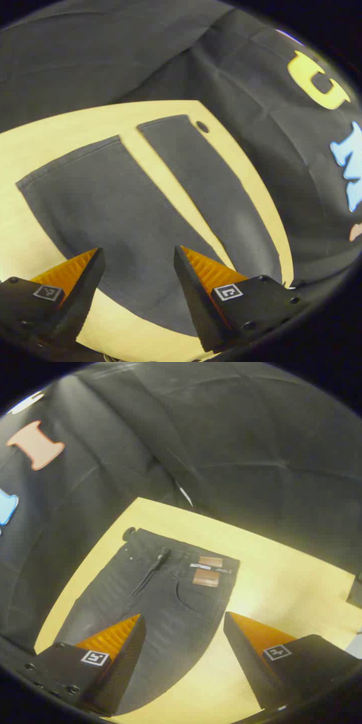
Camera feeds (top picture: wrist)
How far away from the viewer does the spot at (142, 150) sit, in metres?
Depth: 0.300 m.
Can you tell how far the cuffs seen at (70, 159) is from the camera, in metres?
Estimated at 0.217 m.
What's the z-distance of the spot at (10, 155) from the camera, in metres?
0.159 m, roughly.
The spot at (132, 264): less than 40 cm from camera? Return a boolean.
true
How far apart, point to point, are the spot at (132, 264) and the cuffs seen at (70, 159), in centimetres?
Around 22.1 cm, point to point.
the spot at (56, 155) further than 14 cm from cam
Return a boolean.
true
